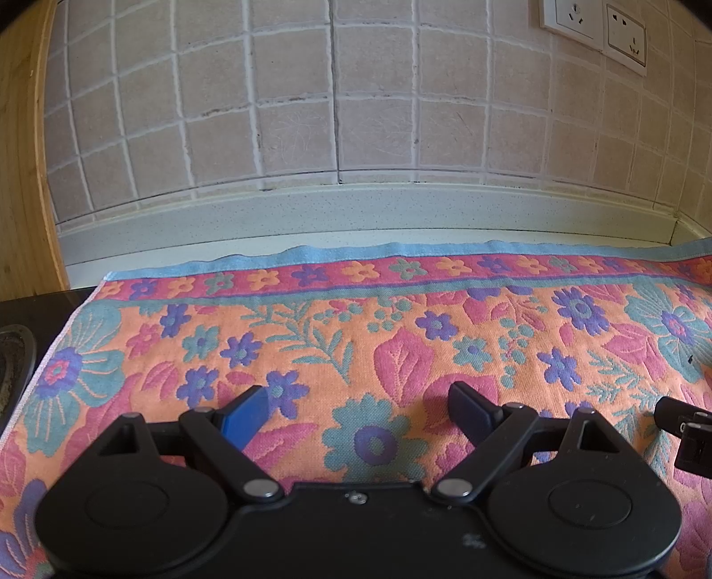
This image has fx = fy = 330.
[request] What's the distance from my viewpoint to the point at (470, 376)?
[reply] 0.170 meters
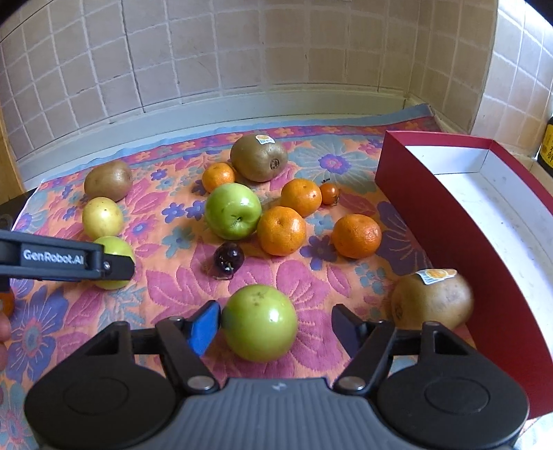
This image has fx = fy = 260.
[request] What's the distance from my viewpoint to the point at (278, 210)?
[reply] 0.211 meters
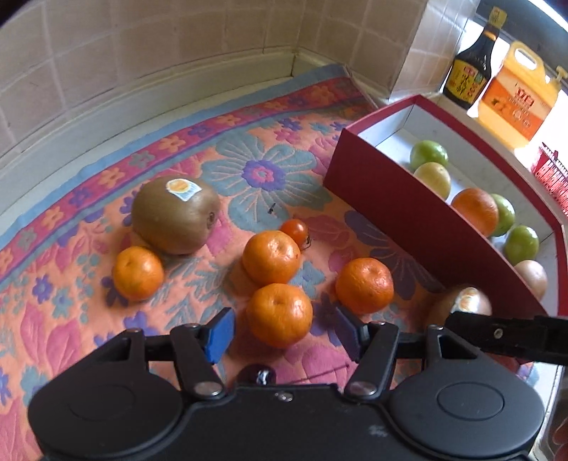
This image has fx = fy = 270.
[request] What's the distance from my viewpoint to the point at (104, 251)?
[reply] 0.179 meters
